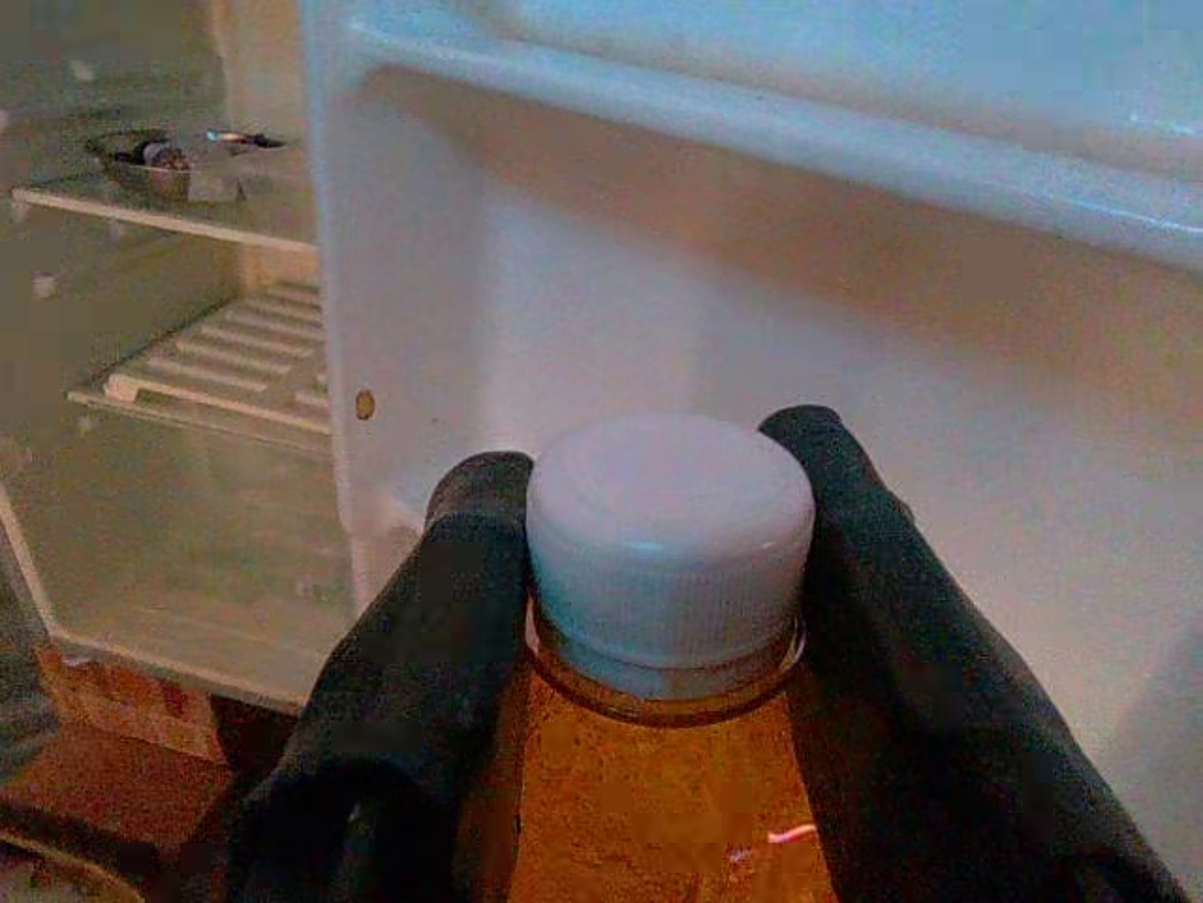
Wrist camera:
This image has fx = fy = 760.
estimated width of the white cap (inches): 1
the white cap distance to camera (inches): 3
